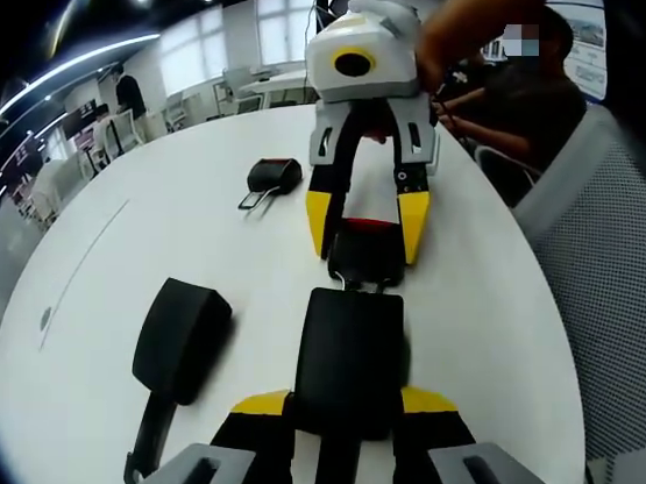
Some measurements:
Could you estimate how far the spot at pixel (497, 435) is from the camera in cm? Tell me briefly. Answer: That's 7.6 centimeters.
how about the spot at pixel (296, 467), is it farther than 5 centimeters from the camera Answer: yes
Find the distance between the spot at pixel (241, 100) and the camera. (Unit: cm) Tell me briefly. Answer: 175.3 centimeters or so.
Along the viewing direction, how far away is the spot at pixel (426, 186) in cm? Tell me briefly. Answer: The spot at pixel (426, 186) sits about 15.3 centimeters away.
